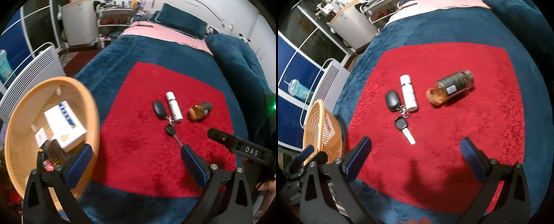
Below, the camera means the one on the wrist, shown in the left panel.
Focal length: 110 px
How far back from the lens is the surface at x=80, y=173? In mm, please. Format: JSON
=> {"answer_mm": 74}
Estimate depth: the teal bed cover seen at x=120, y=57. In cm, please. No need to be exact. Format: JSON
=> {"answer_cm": 41}
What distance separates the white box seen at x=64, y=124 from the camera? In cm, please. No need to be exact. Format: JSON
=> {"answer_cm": 18}
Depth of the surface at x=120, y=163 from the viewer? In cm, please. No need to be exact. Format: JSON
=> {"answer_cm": 20}
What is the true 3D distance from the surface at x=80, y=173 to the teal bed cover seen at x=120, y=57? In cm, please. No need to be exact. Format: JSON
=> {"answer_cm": 46}
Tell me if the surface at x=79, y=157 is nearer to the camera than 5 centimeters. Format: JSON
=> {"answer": false}
